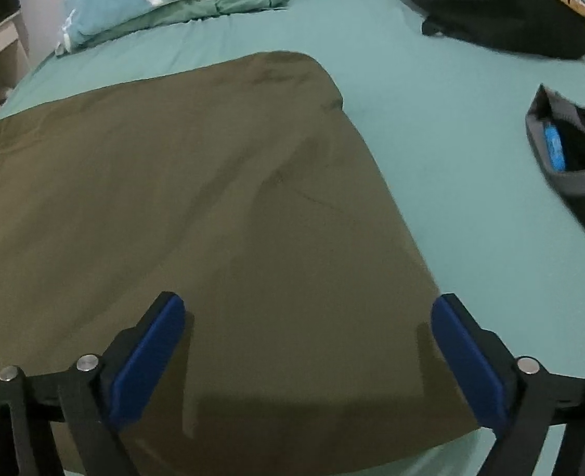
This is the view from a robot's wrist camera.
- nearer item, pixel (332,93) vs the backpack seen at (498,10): pixel (332,93)
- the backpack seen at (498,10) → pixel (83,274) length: 59.3 cm
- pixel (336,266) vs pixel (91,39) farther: pixel (91,39)
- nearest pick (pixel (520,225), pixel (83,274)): pixel (83,274)
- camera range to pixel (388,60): 36.2 cm
